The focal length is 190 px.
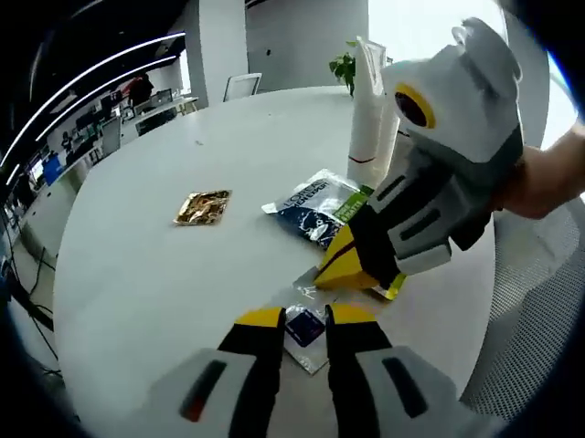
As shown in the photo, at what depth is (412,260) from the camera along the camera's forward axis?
0.289 feet

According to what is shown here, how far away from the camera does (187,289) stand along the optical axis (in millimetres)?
146

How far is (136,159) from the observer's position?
1.324 feet

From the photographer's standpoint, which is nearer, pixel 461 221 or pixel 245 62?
pixel 461 221

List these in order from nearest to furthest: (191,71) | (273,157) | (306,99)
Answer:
(273,157) → (306,99) → (191,71)

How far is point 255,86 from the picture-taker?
1181 mm

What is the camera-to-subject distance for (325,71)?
2107 millimetres

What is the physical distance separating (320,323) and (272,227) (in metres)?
0.106

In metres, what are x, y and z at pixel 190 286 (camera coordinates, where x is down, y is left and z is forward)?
(0.062, 0.096, 0.148)

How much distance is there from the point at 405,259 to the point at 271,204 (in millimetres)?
160

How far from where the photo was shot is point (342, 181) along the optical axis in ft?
0.810

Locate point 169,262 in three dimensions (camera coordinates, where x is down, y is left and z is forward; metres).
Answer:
(0.046, 0.132, 0.166)

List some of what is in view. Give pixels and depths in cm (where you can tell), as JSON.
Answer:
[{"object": "white tube", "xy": [370, 119], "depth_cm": 19.0}, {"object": "small clear sachet", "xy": [306, 330]}]

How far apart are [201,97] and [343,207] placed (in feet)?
9.702

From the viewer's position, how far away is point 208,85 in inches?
77.28

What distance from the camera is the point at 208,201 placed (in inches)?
9.18

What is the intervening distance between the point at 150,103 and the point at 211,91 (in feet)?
4.660

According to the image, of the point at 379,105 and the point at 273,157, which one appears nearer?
the point at 379,105
